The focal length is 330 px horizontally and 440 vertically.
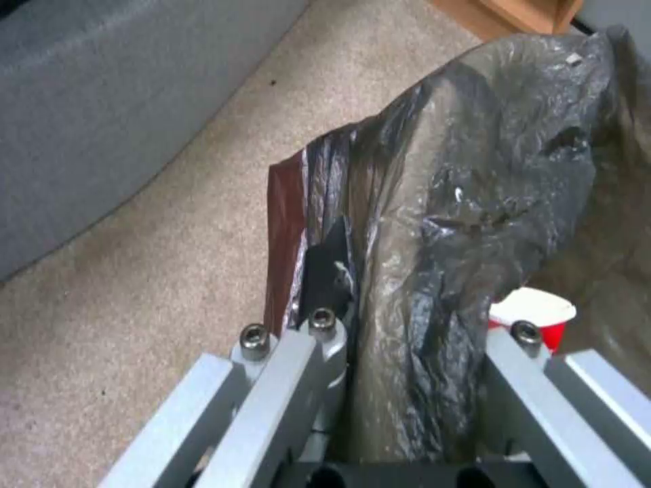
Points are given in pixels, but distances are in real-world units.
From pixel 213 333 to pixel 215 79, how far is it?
0.250 m

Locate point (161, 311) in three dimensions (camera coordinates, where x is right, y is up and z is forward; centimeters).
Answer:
(-18.5, -5.6, 37.1)

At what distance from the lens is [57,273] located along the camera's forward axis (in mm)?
362

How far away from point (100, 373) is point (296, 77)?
0.428 metres

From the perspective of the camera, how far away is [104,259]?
1.242 ft

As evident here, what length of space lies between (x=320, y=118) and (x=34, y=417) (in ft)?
1.467

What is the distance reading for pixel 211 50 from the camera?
402mm

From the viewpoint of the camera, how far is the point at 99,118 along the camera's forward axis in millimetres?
320

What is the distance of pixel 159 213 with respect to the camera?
41.5 centimetres

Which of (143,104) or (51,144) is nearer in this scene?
(51,144)

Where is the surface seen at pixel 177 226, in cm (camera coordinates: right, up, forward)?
(-18.6, 1.7, 41.4)

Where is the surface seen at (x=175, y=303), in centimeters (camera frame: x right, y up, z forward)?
(-17.1, -5.0, 37.8)

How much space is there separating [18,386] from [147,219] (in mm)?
174

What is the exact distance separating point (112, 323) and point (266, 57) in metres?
0.393

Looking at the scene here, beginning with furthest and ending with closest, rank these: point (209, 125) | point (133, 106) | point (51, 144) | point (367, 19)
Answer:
point (367, 19) > point (209, 125) > point (133, 106) > point (51, 144)

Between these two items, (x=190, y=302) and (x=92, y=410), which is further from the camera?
(x=190, y=302)

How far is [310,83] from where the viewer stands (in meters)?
0.568

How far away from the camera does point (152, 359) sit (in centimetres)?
35.0

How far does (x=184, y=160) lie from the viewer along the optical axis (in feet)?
1.485

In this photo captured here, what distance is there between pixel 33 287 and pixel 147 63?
219 mm

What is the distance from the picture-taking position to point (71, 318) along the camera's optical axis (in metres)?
0.348

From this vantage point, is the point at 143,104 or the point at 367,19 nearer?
the point at 143,104

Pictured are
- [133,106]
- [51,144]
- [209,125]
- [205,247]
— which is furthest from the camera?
[209,125]
